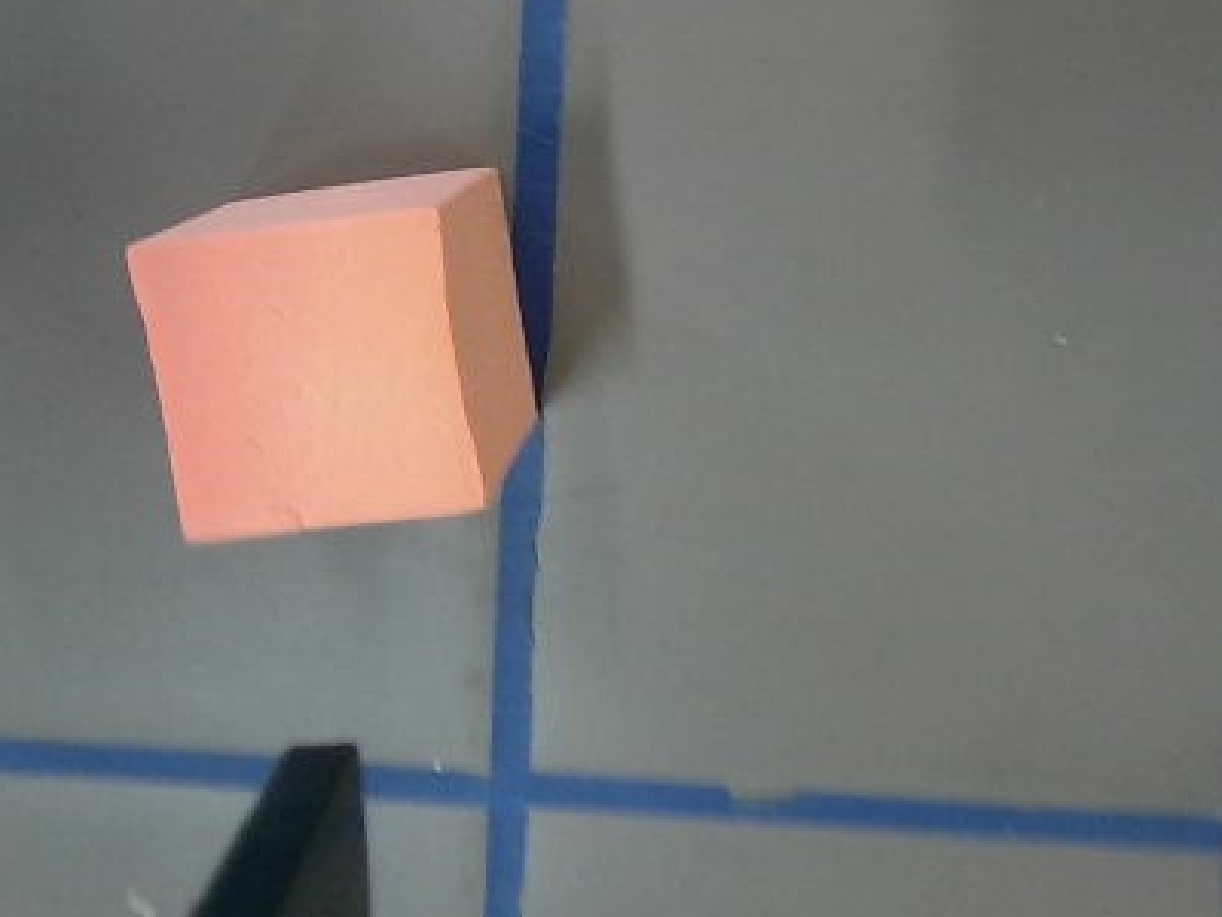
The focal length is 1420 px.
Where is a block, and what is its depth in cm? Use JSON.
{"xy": [331, 328], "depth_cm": 26.3}
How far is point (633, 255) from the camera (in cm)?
31.9
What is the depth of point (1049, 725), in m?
0.34
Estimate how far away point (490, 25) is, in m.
0.31
